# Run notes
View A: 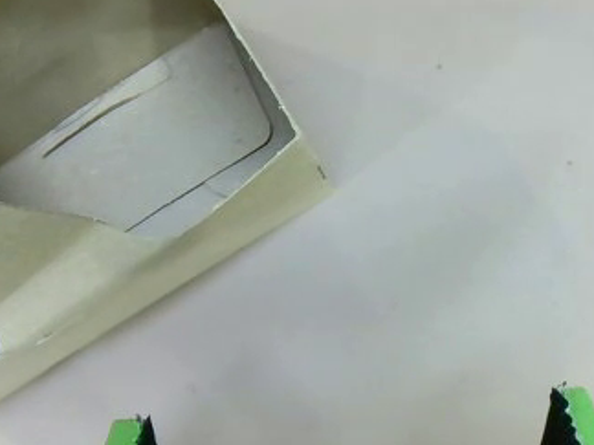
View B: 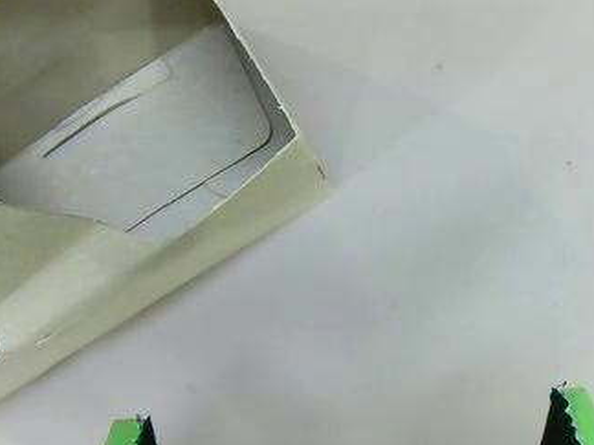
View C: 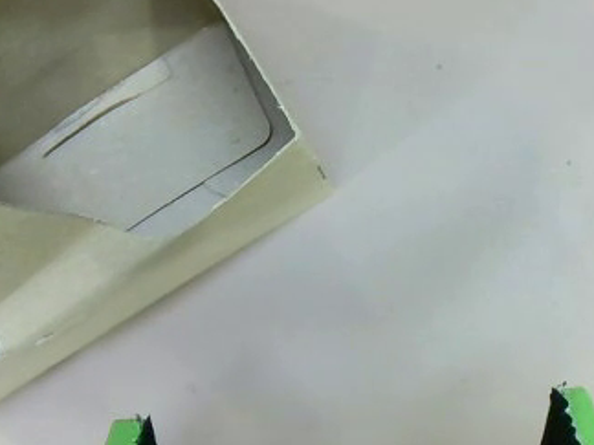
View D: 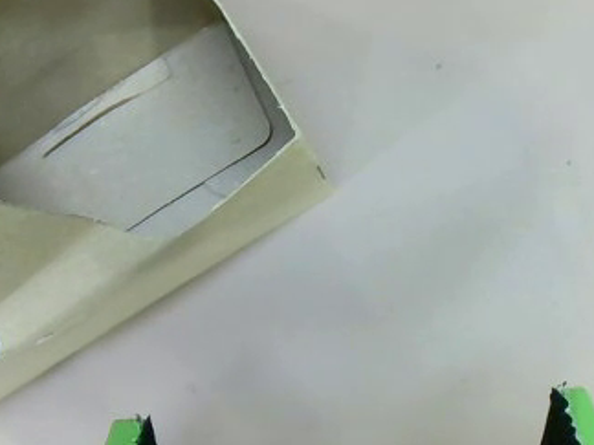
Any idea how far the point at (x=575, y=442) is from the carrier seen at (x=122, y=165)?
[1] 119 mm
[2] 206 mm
[2] 206 mm
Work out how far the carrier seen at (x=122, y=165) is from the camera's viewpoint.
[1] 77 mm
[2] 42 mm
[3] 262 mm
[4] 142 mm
[3] 262 mm
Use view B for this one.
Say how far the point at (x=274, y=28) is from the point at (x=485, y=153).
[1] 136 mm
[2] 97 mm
[2] 97 mm
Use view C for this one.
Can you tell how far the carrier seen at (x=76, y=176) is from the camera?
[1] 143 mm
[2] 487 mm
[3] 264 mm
[3] 264 mm
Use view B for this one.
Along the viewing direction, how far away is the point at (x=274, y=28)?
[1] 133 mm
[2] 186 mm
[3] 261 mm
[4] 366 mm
[3] 261 mm
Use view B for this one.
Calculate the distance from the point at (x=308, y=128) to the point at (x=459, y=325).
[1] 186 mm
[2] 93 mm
[2] 93 mm
